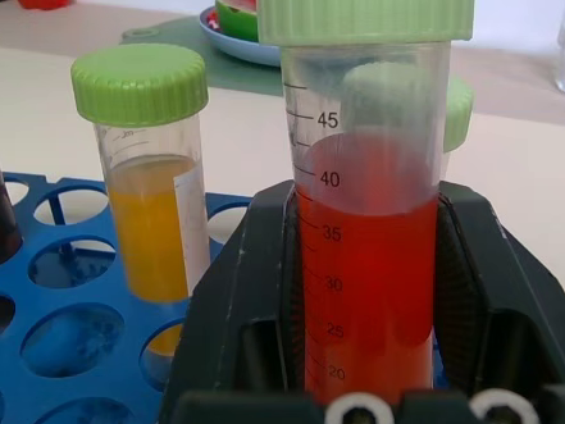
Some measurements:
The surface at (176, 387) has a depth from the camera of 6.8 centimetres.
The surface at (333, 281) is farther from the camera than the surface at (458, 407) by 2.8 centimetres.
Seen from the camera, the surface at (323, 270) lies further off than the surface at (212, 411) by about 2.5 centimetres.
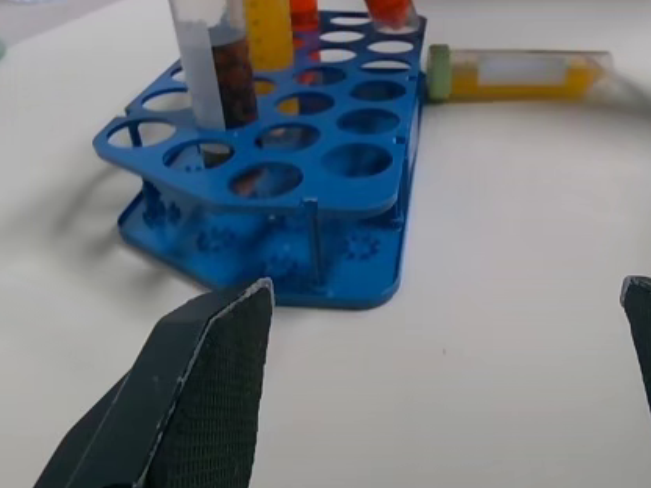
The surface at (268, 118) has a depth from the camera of 27.8 centimetres.
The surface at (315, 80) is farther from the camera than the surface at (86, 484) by 26.9 centimetres.
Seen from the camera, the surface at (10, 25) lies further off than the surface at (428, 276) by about 36.1 centimetres.
